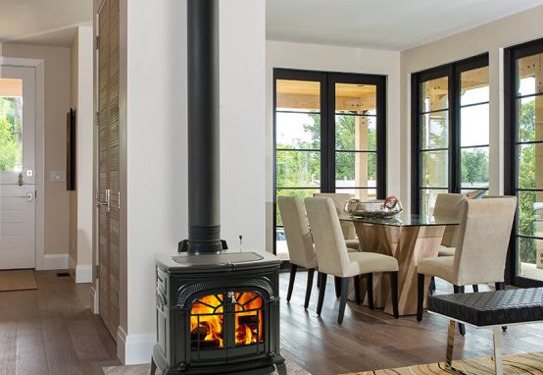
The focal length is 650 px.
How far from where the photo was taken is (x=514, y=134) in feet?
20.8

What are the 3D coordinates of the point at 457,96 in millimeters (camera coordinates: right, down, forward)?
(2044, -999, 7129)

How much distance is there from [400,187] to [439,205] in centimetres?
175

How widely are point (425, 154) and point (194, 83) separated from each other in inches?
197

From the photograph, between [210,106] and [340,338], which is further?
[340,338]

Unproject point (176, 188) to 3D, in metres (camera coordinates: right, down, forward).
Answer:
(-0.54, 0.01, 3.73)

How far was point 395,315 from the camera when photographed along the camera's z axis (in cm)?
482

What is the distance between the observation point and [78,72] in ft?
21.5

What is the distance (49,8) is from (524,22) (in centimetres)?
440

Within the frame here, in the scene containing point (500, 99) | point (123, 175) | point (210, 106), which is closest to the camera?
point (210, 106)

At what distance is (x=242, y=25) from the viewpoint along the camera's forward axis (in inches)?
150

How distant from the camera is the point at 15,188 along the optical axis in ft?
23.7

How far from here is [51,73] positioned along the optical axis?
7374mm

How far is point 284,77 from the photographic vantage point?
755cm

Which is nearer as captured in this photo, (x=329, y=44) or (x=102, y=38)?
(x=102, y=38)

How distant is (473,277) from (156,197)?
2217mm

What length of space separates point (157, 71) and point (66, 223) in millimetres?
4276

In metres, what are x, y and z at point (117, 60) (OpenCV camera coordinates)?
(-0.98, -0.81, 4.10)

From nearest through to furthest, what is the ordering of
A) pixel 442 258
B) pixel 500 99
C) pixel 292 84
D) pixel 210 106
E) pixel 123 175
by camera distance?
pixel 210 106, pixel 123 175, pixel 442 258, pixel 500 99, pixel 292 84

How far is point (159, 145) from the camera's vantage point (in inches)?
145

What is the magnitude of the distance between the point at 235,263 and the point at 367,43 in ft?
17.2

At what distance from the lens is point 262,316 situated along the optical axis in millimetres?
2948

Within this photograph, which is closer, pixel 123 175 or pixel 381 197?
pixel 123 175
